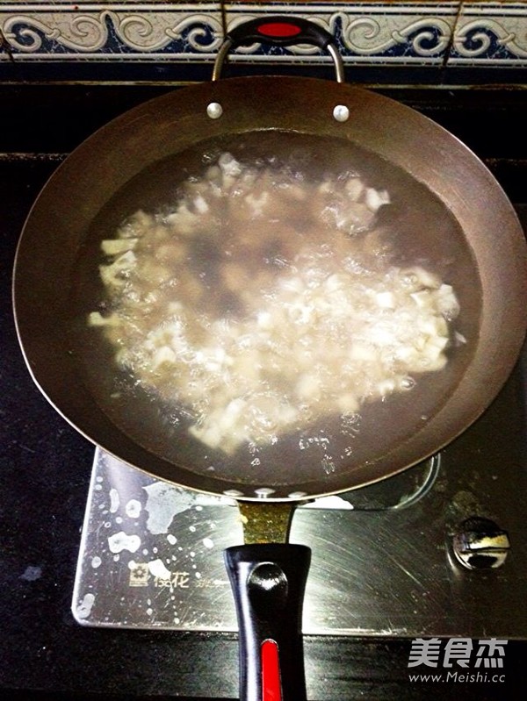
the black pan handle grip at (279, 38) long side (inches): 3.4
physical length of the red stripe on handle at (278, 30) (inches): 1.4
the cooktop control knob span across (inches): 1.6
